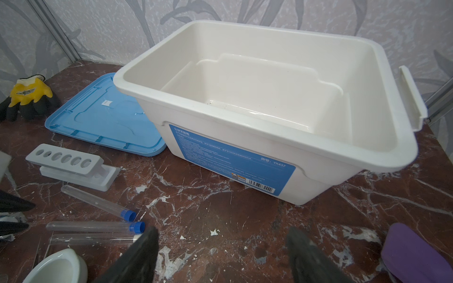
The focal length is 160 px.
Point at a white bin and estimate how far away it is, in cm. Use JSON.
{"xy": [245, 147], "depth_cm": 19.5}
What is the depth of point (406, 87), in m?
0.18
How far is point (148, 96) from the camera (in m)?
0.18
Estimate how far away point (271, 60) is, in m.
0.32
